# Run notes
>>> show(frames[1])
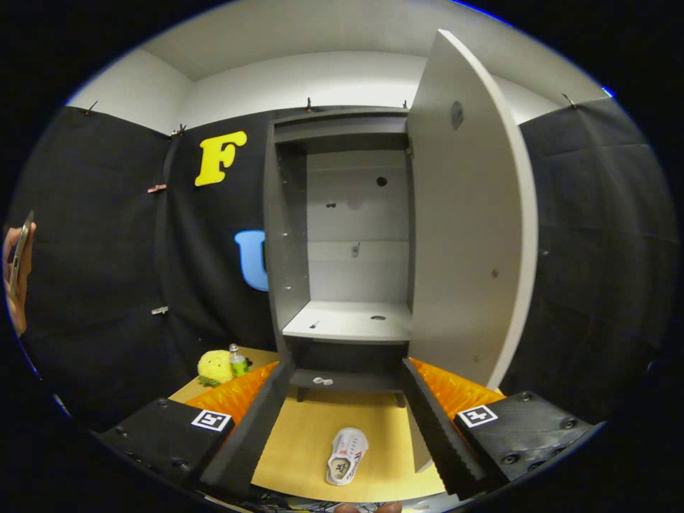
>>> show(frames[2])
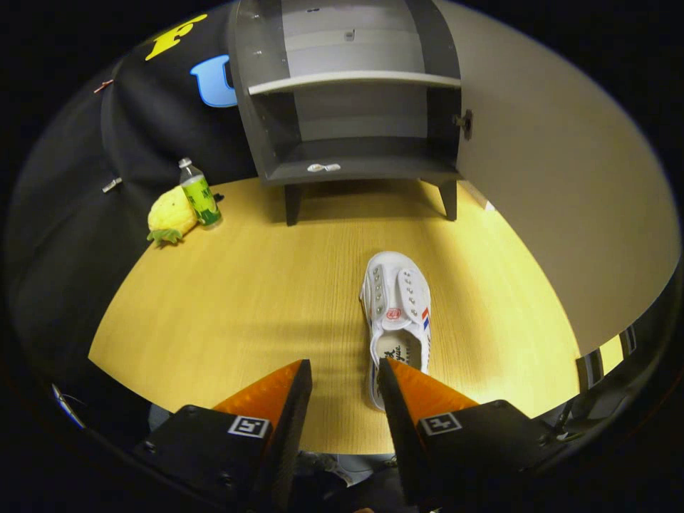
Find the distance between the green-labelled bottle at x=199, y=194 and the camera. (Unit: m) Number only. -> 0.460
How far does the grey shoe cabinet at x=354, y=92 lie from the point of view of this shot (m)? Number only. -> 0.454
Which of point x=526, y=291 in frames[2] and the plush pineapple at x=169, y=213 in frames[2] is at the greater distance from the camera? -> plush pineapple at x=169, y=213 in frames[2]
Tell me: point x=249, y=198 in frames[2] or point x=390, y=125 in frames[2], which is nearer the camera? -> point x=390, y=125 in frames[2]
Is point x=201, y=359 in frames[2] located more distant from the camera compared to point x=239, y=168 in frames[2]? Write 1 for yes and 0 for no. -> 0
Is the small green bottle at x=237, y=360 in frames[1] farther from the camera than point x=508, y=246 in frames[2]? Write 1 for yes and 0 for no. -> 1
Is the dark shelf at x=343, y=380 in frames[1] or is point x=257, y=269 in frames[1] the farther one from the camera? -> point x=257, y=269 in frames[1]
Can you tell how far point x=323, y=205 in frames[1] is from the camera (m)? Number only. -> 0.748
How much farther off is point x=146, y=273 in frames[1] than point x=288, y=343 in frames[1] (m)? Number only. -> 0.277
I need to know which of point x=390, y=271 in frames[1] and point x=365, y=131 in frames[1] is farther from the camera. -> point x=390, y=271 in frames[1]
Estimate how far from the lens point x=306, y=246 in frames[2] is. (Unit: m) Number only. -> 0.444
